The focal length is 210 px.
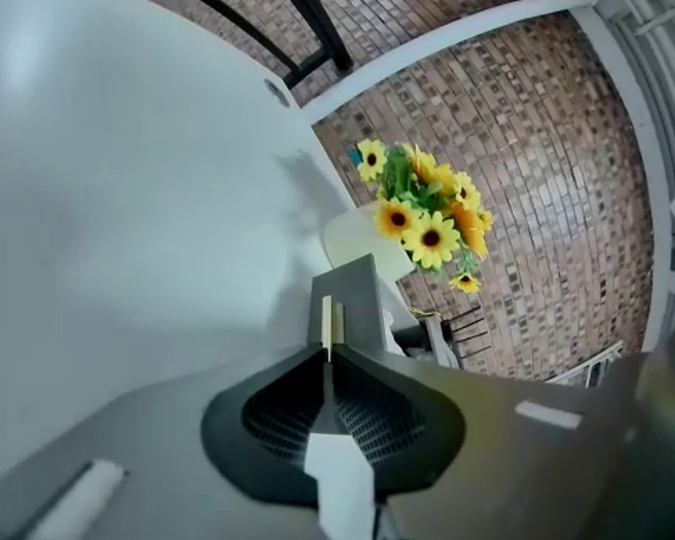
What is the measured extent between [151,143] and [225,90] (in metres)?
0.142

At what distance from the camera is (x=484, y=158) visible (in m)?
0.778

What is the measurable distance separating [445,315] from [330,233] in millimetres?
1126

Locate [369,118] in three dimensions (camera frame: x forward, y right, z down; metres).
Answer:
(0.849, 0.161, -0.726)

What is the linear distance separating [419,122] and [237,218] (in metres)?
1.026

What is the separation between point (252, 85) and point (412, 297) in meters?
1.138

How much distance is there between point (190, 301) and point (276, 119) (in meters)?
0.271

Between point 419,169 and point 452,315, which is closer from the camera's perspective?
point 419,169

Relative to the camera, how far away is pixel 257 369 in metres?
0.115

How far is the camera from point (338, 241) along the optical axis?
0.705 feet

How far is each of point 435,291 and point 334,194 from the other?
960mm

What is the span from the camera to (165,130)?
0.101 m

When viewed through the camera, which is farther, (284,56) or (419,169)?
(284,56)

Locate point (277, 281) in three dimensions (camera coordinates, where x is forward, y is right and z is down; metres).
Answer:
(0.154, -0.045, 0.009)

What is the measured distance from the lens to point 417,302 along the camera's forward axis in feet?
3.728

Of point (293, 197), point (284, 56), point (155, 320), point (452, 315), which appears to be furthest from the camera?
point (452, 315)

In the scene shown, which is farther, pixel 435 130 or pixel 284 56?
pixel 435 130

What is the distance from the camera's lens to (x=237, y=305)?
12.0 cm

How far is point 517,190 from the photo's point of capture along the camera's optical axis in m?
0.781

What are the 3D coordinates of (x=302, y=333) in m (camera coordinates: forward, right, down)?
(0.157, -0.026, 0.048)

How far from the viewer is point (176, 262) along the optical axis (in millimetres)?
94

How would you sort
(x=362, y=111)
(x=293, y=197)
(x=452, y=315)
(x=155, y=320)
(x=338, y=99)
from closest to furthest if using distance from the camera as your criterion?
(x=155, y=320), (x=293, y=197), (x=338, y=99), (x=362, y=111), (x=452, y=315)

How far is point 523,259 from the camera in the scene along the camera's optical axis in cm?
88.4
